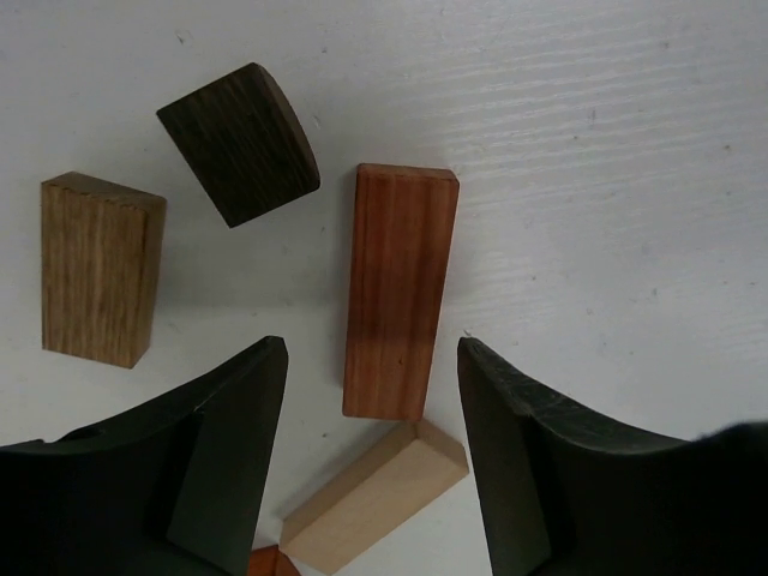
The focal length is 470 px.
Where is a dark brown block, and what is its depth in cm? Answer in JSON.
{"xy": [240, 144], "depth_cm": 12.2}
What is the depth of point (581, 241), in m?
0.15
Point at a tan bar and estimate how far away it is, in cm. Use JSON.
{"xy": [375, 495], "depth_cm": 19.0}
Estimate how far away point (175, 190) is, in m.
0.14
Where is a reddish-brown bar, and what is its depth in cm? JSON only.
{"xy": [400, 288], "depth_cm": 14.7}
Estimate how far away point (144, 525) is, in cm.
6.5
